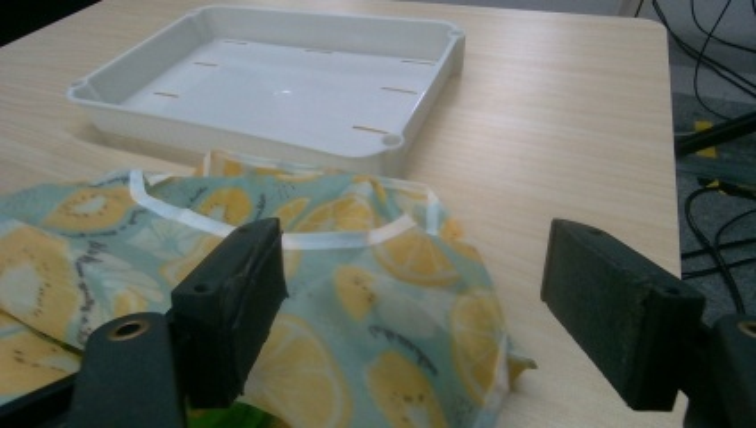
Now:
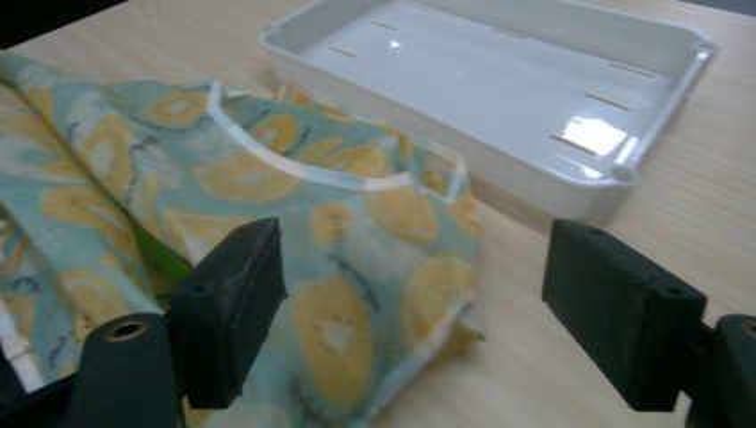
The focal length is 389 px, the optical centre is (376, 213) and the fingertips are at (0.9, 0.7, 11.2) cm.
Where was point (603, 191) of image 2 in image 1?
[380, 157]
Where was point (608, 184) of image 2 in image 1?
[381, 150]
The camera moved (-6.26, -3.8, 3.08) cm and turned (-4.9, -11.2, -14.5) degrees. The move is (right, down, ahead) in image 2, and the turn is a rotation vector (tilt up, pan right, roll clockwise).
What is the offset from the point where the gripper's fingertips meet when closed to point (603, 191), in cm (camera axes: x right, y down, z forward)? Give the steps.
Same point in image 1: (380, 157)
Lens distortion: small
Without the rotation = (380, 157) rotated by (4.9, 11.2, 14.5) degrees = (476, 134)
Parallax in x = 476 − 603 = -127 px
Pixels from centre = 476 − 376 = 100 px
Depth = (focal length × move right − pixels from centre × move ahead) / parallax = (389 × (-6.26) − 100 × 3.08) / (-127) = (-2435.14 − 308) / (-127) = -2743.14 / (-127) = 21.6 cm
Right of the camera = (x − centre x) × depth / focal length = (603 − 376) × 21.6 / 389 = 12.6 cm
Down from the camera = (y − centre y) × depth / focal length = (191 − 213) × 21.6 / 389 = -1.2 cm
Offset = (right, down, depth) − fingertips = (12.6, -1.2, 21.6) − (0.9, 0.7, 11.2) = (11.7, -1.9, 10.4) cm
Would closing now pinch that exact spot? no
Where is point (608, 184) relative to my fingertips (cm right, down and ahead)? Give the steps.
Same point in image 1: (381, 150)
Lens distortion: small
Without the rotation = (381, 150) rotated by (4.9, 11.2, 14.5) degrees = (479, 127)
Parallax in x = 479 − 608 = -129 px
Pixels from centre = 479 − 376 = 103 px
Depth = (focal length × move right − pixels from centre × move ahead) / parallax = (389 × (-6.26) − 103 × 3.08) / (-129) = (-2435.14 − 317.24) / (-129) = -2752.38 / (-129) = 21.3 cm
Right of the camera = (x − centre x) × depth / focal length = (608 − 376) × 21.3 / 389 = 12.7 cm
Down from the camera = (y − centre y) × depth / focal length = (184 − 213) × 21.3 / 389 = -1.6 cm
Offset = (right, down, depth) − fingertips = (12.7, -1.6, 21.3) − (0.9, 0.7, 11.2) = (11.8, -2.3, 10.1) cm
Would closing now pinch that exact spot? no
